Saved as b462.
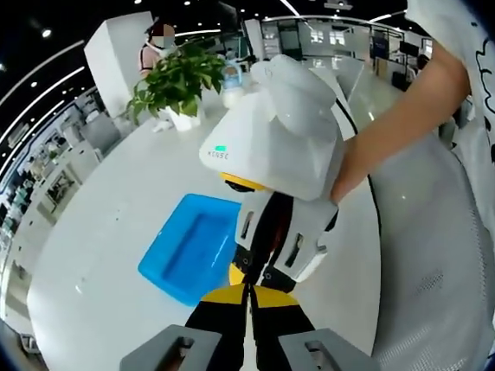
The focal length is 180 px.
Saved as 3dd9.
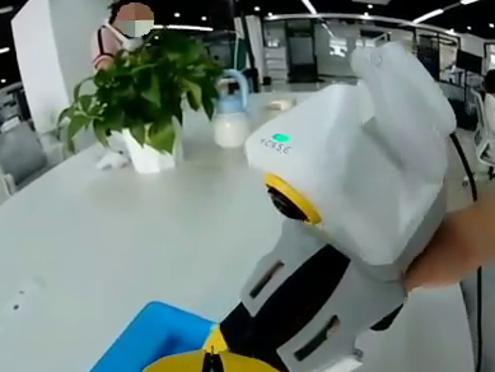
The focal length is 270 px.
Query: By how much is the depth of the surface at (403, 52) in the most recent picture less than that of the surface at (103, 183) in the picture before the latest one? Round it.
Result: 20 inches
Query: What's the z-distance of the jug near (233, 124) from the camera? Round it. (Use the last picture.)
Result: 28 inches
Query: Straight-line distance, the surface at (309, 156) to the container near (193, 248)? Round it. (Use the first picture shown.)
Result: 11 inches
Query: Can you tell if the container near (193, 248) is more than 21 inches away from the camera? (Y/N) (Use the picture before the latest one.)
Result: N
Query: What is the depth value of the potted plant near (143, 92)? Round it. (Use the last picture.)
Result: 18 inches
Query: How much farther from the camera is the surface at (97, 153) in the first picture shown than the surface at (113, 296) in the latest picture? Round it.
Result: 49 inches
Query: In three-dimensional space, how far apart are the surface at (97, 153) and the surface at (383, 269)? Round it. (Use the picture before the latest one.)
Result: 94 inches
